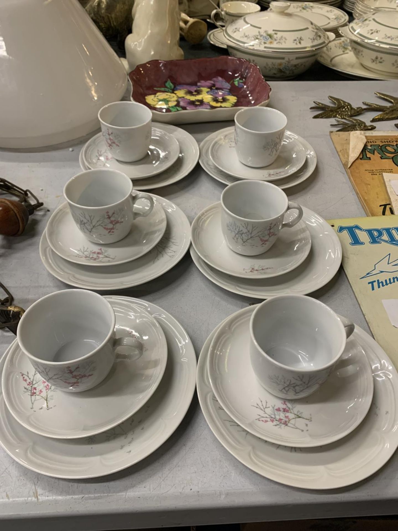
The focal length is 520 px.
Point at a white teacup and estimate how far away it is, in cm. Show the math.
Pixel: (73, 339)
Endpoints: (20, 320), (135, 358)
Span in pixels = √((135 − 20)² + (358 − 320)²) = 121 px
Real span ≈ 11.3 cm
Depth = focal length × real span / span in pixels = 520 × 11.3 / 121 = 48.6 cm
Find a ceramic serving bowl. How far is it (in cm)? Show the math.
Pixel: (198, 88)
Endpoints: (133, 90), (270, 87)
Span in pixels = √((270 − 133)² + (90 − 87)²) = 137 px
Real span ≈ 22.0 cm
Depth = focal length × real span / span in pixels = 520 × 22.0 / 137 = 83.5 cm
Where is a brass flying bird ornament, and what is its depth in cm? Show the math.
Pixel: (336, 109)
Endpoints: (310, 108), (363, 109)
Span in pixels = √((363 − 310)² + (109 − 108)²) = 53 px
Real span ≈ 8.5 cm
Depth = focal length × real span / span in pixels = 520 × 8.5 / 53 = 83.4 cm
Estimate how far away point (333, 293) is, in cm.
57.5
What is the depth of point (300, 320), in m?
0.505
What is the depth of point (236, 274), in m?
0.557
